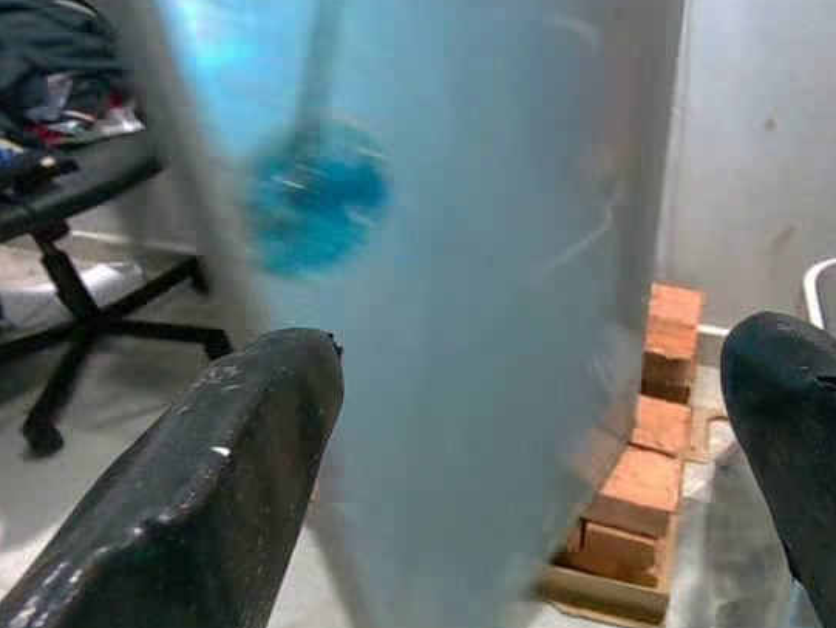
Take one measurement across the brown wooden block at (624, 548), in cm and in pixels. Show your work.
True size ≈ 9.3 cm
Edge pixels: (584, 538), (654, 556)
Size in pixels = √((654 − 584)² + (556 − 538)²) = 72 px
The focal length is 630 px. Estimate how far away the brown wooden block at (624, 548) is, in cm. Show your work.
Depth = focal length × true size ÷ size in pixels = 630 × 9.3 ÷ 72 = 81.4 cm
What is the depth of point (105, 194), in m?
1.002
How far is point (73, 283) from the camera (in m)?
1.216
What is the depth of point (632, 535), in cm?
81.5
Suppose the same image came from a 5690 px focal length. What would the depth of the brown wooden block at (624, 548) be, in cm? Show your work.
Depth = focal length × true size ÷ size in pixels = 5690 × 9.3 ÷ 72 = 735.0 cm
